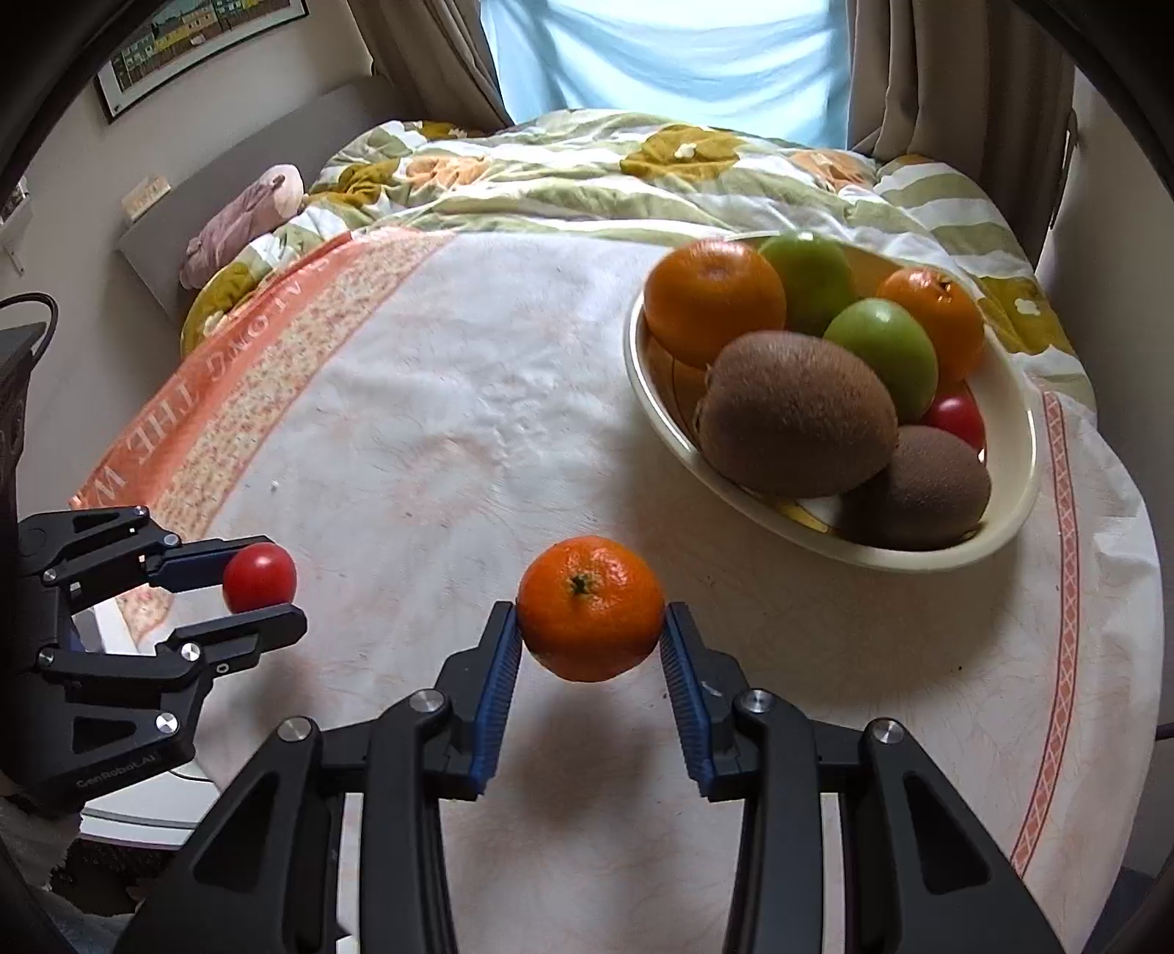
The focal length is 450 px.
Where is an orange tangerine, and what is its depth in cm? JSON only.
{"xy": [591, 616], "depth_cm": 9.9}
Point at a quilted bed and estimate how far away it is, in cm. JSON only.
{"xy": [624, 175], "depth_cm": 69.8}
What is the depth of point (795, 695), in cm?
12.7
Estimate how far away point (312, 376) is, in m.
0.253
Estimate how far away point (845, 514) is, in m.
0.133
